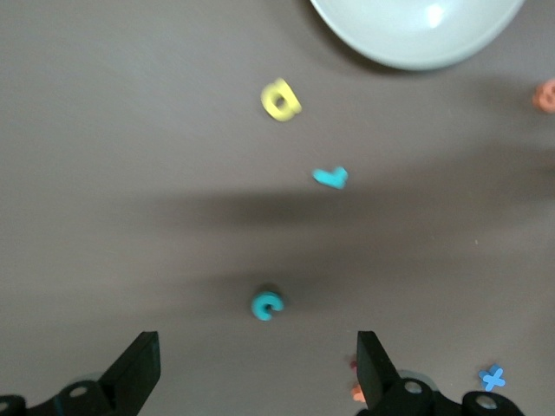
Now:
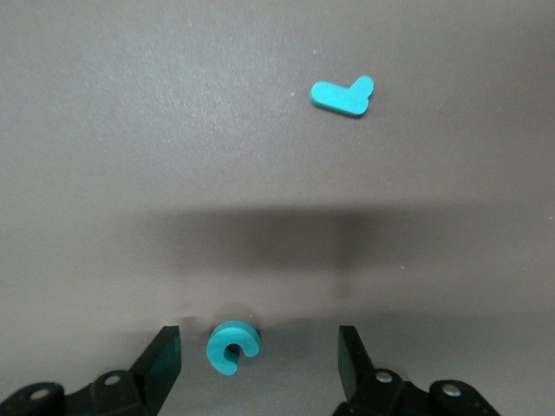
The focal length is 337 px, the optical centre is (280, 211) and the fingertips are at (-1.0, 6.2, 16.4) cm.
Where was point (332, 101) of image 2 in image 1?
[326, 181]
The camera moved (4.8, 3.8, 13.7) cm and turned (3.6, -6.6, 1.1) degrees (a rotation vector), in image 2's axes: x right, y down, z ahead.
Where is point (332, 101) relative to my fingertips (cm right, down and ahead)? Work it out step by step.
Match in image 1: (326, 181)
Lens distortion: small
Corrected for the turn = (326, 181) rotated by (-3.6, 6.6, -1.1) degrees = (366, 201)
Shift in y = 201 - 101 = 100 px
Pixels from centre = 201 - 211 = -10 px
Depth = (focal length * move down - pixels from centre * move ahead) / shift = (337 * 3.8 - (-10) * 13.7) / 100 = (1280.6 - (-137)) / 100 = 1417.6 / 100 = 14.2 cm
Right of the camera = (x - centre x) * depth / focal length = (332 - 280) * 14.2 / 337 = 2.2 cm
Down from the camera = (y - centre y) * depth / focal length = (101 - 211) * 14.2 / 337 = -4.6 cm
From the fingertips = (right, down, depth) - fingertips = (2.2, -4.6, 14.2) - (-1.0, 6.2, 16.4) = (3.2, -10.8, -2.2) cm
Between the fingers? no
